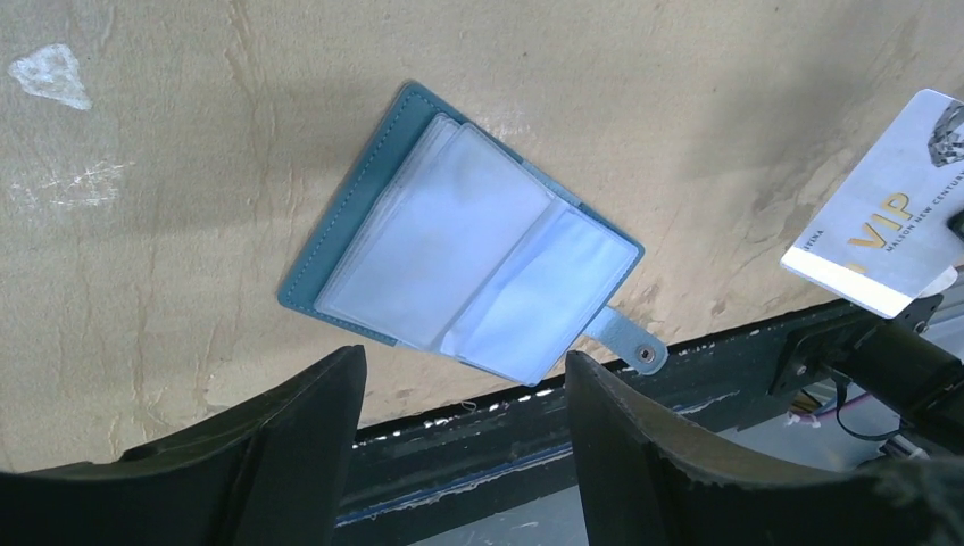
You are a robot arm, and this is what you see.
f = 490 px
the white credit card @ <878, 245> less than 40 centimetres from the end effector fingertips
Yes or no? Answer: Yes.
